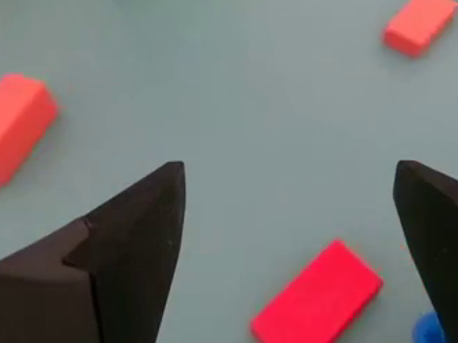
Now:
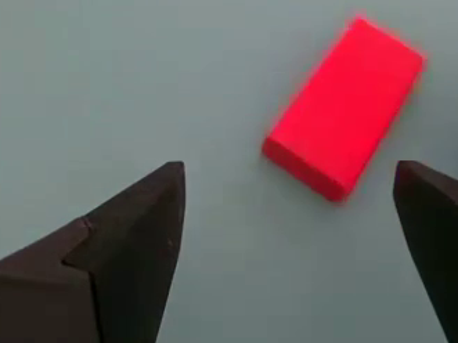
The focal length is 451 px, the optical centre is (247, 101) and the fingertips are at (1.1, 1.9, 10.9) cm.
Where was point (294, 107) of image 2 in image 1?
[277, 300]
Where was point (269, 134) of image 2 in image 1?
[252, 321]
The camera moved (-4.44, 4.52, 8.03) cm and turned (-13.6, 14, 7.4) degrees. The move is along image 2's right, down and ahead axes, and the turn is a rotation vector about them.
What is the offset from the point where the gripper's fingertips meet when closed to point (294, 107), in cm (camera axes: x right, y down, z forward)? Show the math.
Match in image 1: (277, 300)
Lens distortion: small
Corrected for the turn = (277, 300) rotated by (13.6, -14, -7.4) degrees = (185, 185)
Parallax in x = 185 − 294 = -109 px
Pixels from centre = 185 − 247 = -62 px
Depth = (focal length × move right − pixels from centre × move ahead) / parallax = (451 × (-4.44) − (-62) × 8.03) / (-109) = (-2002.44 − (-497.86)) / (-109) = -1504.58 / (-109) = 13.8 cm
Right of the camera = (x − centre x) × depth / focal length = (294 − 247) × 13.8 / 451 = 1.4 cm
Down from the camera = (y − centre y) × depth / focal length = (107 − 101) × 13.8 / 451 = 0.2 cm
Offset = (right, down, depth) − fingertips = (1.4, 0.2, 13.8) − (1.1, 1.9, 10.9) = (0.3, -1.7, 2.9) cm
Would closing now pinch that exact spot? no
